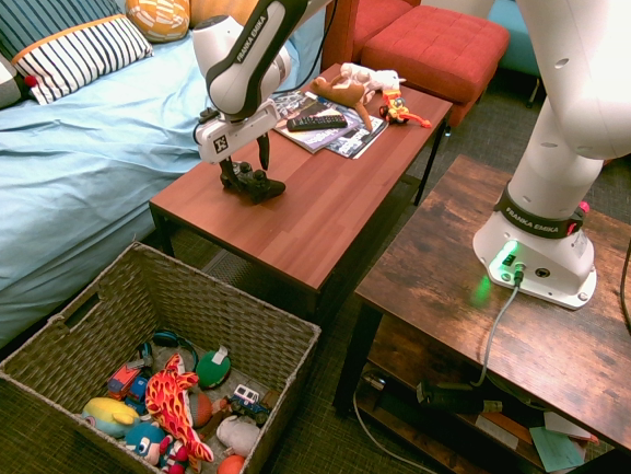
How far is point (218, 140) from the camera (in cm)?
86.7
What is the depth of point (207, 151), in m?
0.857
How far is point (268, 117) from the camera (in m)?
0.939
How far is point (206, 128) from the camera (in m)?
0.845
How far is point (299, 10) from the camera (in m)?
0.600
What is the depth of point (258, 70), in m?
0.666
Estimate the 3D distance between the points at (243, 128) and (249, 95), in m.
0.209
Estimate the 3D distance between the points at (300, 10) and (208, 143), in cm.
34.2
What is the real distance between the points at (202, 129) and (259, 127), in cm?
13.6
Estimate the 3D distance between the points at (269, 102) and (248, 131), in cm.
7.6
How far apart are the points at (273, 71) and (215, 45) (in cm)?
11.7
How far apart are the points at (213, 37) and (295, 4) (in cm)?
21.5
